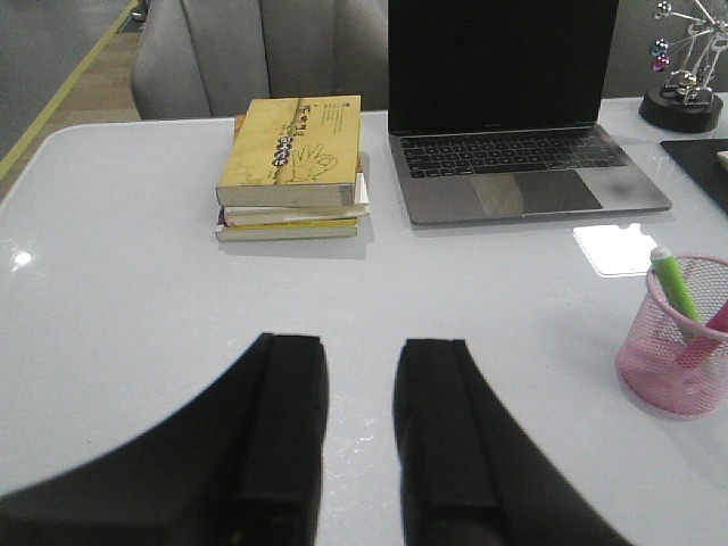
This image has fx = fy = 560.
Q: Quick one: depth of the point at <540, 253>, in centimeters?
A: about 59.3 cm
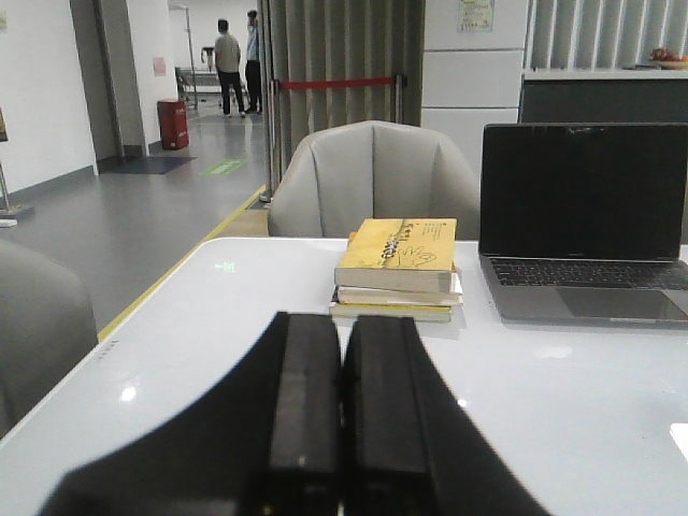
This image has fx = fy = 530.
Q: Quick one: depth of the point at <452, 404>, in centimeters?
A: about 8.6 cm
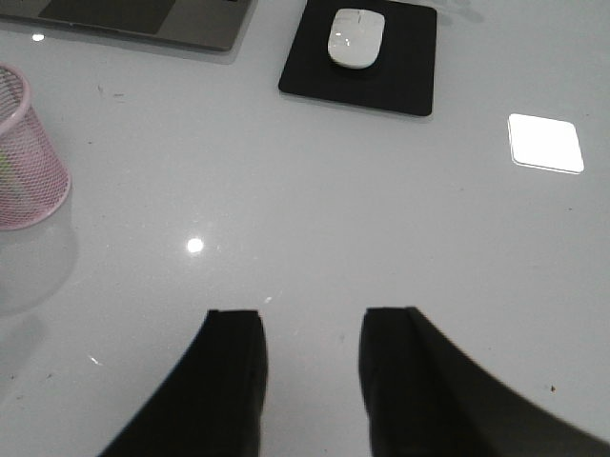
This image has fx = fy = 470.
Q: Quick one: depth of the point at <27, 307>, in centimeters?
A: about 34.1 cm
